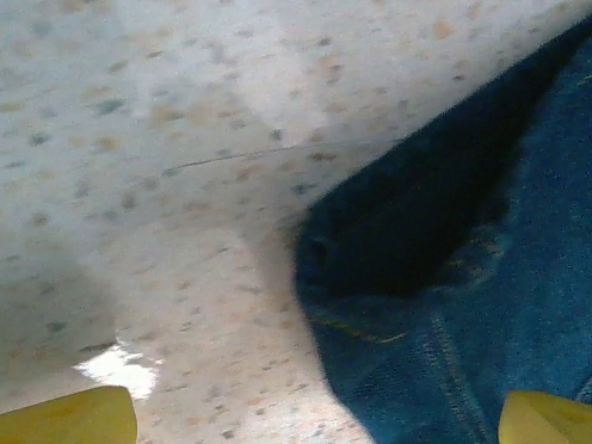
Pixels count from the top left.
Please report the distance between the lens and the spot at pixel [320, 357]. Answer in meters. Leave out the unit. 0.130
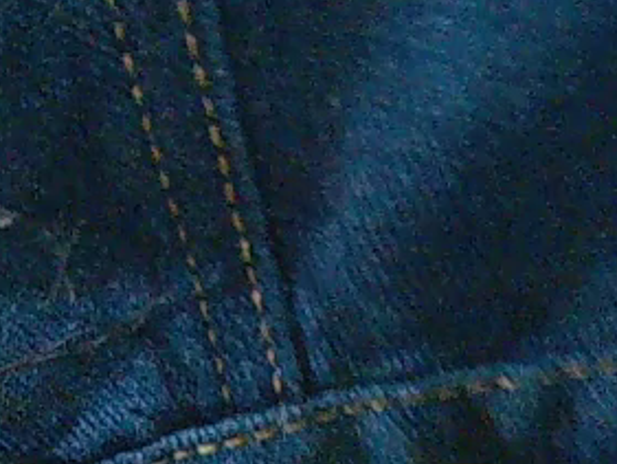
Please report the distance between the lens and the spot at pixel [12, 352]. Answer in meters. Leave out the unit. 0.094
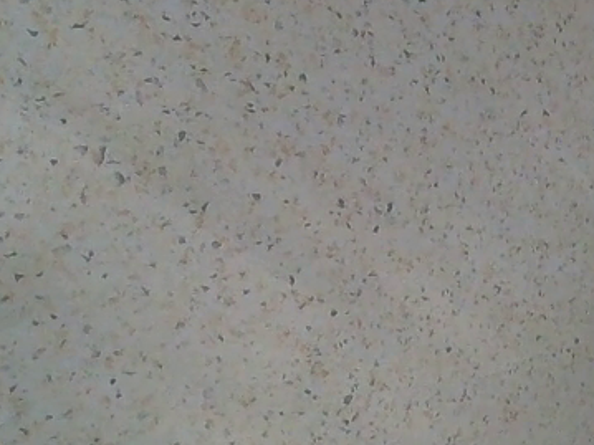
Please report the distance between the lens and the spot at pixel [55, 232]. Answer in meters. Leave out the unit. 0.200
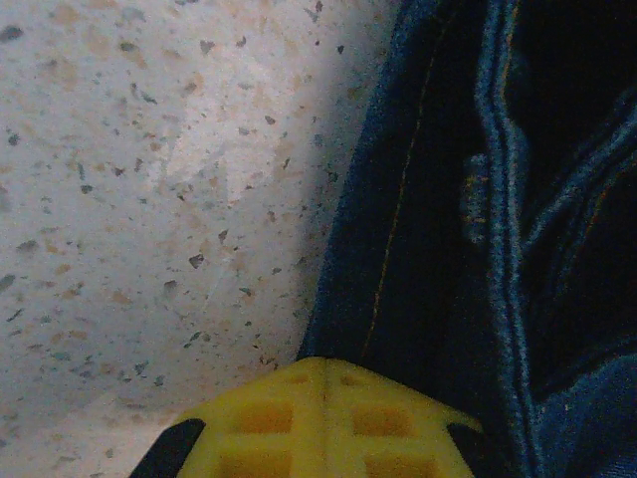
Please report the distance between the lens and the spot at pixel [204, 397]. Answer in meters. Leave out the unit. 0.088
